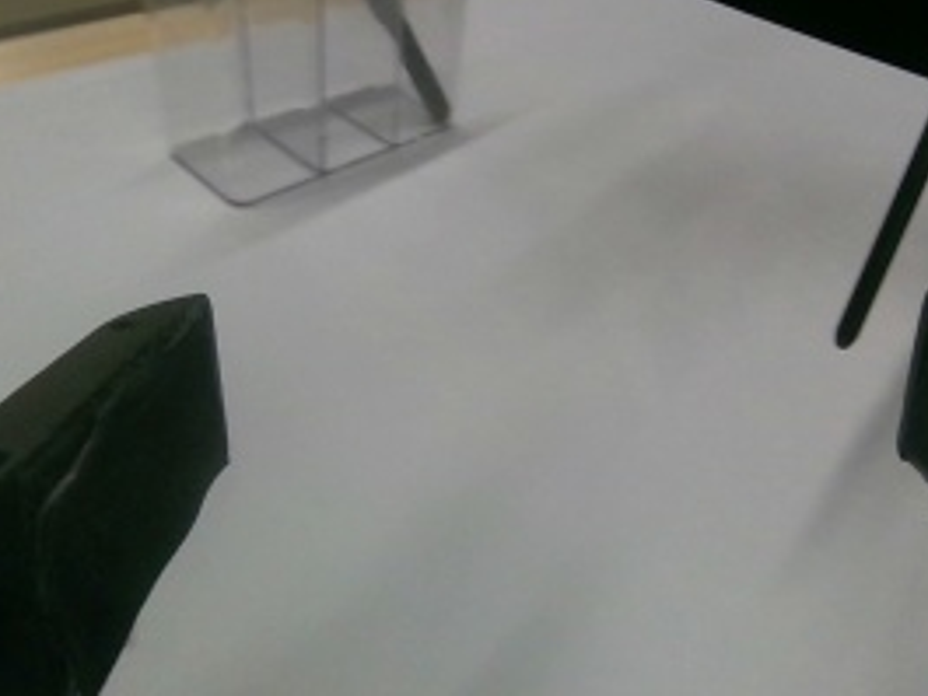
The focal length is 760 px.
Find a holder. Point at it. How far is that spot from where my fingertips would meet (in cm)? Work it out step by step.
Where the fingertips would meet: pixel (552, 327), depth ≈ 11.4 cm
Holder: pixel (299, 40), depth ≈ 28.6 cm
Forward = object depth - fingertip depth = 28.6 - 11.4 = 17.2 cm
Right of the fingertips ≈ -8.1 cm
Down from the fingertips ≈ -9.7 cm
Distance = sqrt(forward^2 + right^2 + down^2) = sqrt(17.2^2 + (-8.1)^2 + (-9.7)^2) = 21.3 cm
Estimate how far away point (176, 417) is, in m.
0.08
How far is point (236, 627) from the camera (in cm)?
18.1
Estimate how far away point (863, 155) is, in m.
0.41
